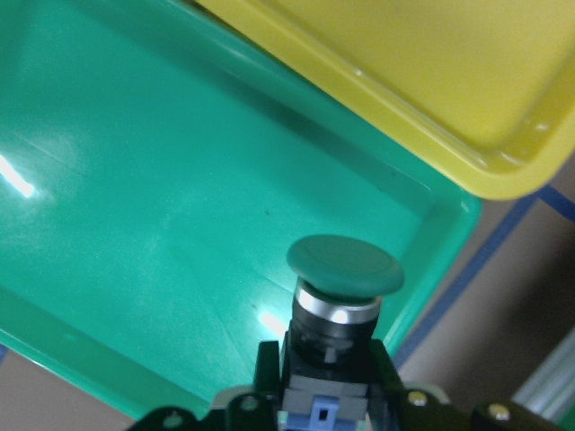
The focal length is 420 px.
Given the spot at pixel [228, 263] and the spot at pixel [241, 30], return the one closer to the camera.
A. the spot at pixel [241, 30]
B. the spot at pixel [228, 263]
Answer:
A. the spot at pixel [241, 30]
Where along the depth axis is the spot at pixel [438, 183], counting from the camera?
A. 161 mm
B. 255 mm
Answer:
B. 255 mm
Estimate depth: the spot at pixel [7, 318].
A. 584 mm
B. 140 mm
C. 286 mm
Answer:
C. 286 mm
